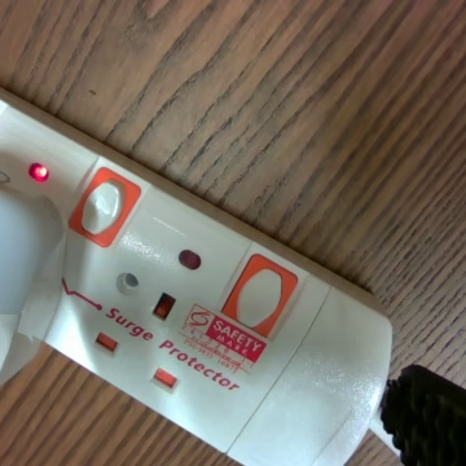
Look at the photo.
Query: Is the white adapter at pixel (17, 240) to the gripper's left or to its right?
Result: The white adapter at pixel (17, 240)? left.
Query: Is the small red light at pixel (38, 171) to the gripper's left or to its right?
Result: The small red light at pixel (38, 171)? left.
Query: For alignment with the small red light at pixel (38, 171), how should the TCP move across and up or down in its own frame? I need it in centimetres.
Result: You'd move 4.9 centimetres to the left and 3.4 centimetres up.
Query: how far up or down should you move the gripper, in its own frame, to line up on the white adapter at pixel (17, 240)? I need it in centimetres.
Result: The TCP, moving up or down in the tool frame to center on the white adapter at pixel (17, 240), needs to go 2.5 centimetres up.
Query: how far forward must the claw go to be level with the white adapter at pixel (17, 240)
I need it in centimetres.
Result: Still 2.3 centimetres.
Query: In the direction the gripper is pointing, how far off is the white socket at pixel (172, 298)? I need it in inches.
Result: Around 1.4 inches to go.
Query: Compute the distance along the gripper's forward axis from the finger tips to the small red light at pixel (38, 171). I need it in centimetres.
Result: The small red light at pixel (38, 171): 5.4 centimetres.
